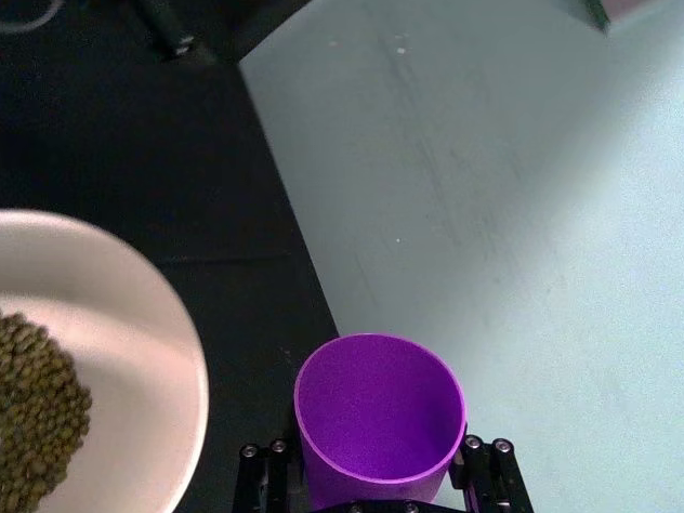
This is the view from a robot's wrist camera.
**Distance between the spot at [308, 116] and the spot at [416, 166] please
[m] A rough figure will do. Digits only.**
0.24

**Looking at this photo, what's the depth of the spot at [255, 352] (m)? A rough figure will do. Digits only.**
0.37

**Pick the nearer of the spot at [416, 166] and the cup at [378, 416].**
cup at [378, 416]

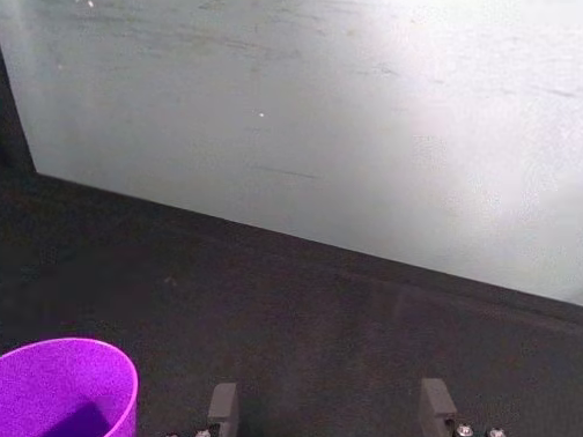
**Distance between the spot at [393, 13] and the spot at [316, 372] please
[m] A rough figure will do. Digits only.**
0.51

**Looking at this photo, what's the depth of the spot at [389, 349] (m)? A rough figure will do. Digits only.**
0.32

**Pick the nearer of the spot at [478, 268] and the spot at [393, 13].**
spot at [393, 13]

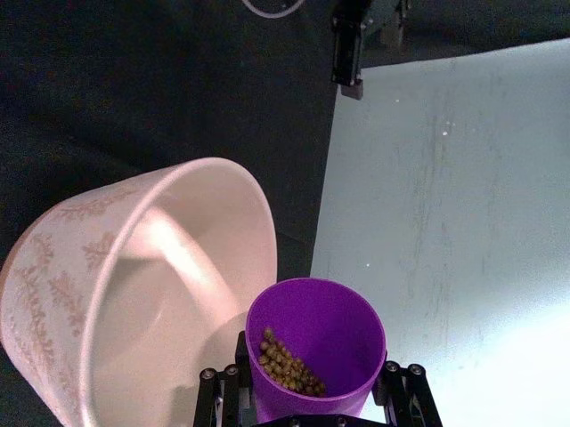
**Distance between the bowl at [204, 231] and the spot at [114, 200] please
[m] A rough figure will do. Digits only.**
0.09

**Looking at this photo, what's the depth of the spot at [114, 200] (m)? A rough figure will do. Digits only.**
0.12

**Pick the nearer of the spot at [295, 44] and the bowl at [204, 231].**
bowl at [204, 231]

